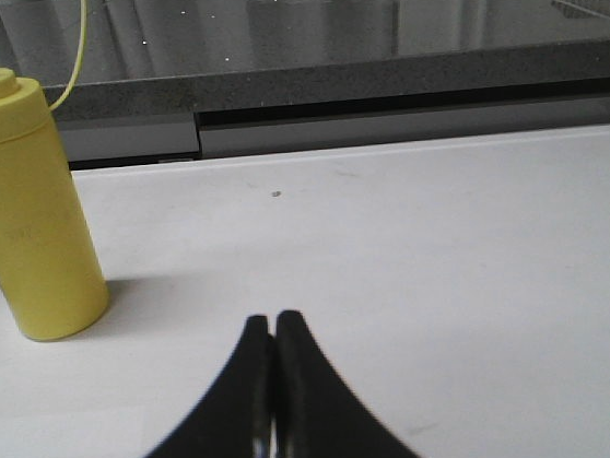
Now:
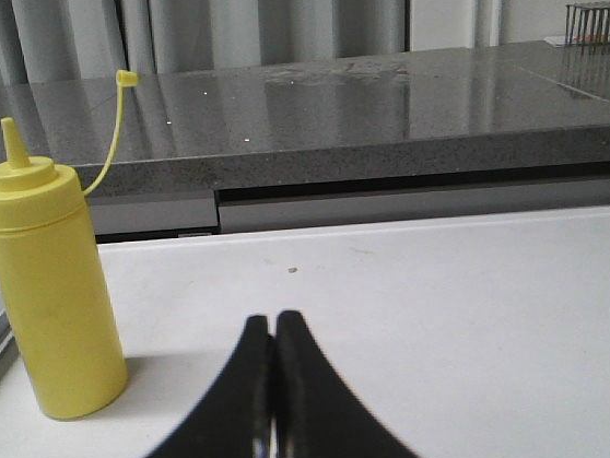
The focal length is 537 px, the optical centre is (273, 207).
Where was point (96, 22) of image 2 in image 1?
out of view
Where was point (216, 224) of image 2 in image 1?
[198, 149]
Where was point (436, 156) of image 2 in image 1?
[425, 74]
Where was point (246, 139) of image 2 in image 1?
[226, 58]
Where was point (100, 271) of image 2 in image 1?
[73, 192]
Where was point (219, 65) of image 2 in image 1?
out of view
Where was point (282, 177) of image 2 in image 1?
[265, 98]
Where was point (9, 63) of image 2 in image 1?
out of view
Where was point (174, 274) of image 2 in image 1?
[155, 200]
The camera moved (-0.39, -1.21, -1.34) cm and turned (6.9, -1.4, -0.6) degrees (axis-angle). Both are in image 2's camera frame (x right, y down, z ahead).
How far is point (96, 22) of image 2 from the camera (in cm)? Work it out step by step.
In image 1: out of view, so can't triangulate
Estimated depth: about 111.4 cm
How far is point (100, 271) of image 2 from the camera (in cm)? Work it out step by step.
In image 1: (73, 192)
Lens distortion: small
Corrected for the turn = (73, 192) rotated by (-6.9, 1.4, 0.6) degrees = (87, 255)
Disparity in y = 255 - 271 = -16 px
Pixels from centre = 255 - 207 = 48 px
Depth = (focal length * move down - pixels from centre * move ahead) / disparity = (537 * (-1.21) - 48 * (-1.34)) / (-16) = (-649.77 - (-64.32)) / (-16) = -585.45 / (-16) = 36.6 cm
